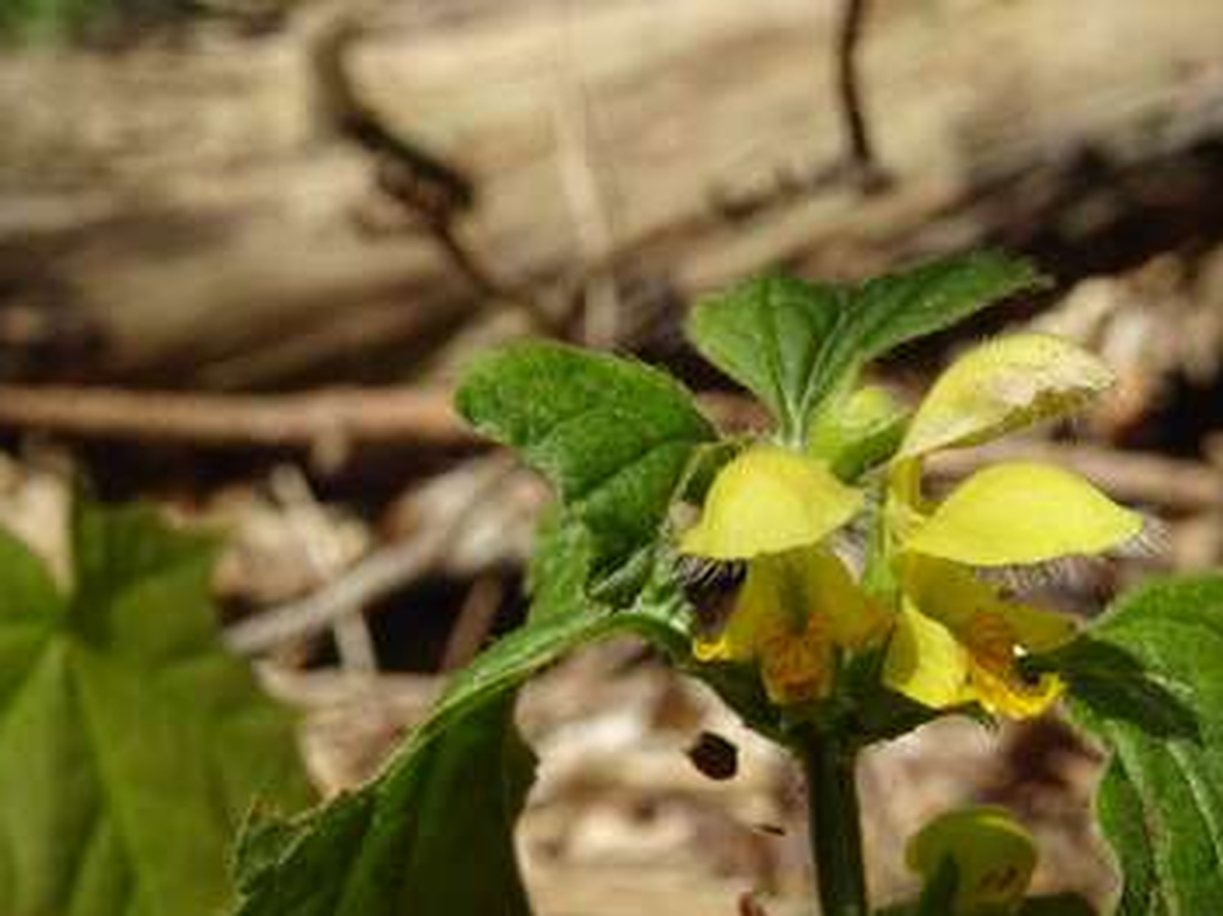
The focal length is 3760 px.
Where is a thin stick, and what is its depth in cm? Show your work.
Location: (360, 579)
Opposite edges: (238, 653), (513, 468)
Size in the image = √((513 − 238)² + (653 − 468)²) = 331 px
Real size ≈ 3.7 cm
Distance from the camera = focal length × real size ÷ size in the image = 3760 × 3.7 ÷ 331 = 42.0 cm
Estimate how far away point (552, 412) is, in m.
0.182
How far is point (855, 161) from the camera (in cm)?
42.1
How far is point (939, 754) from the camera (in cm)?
37.8
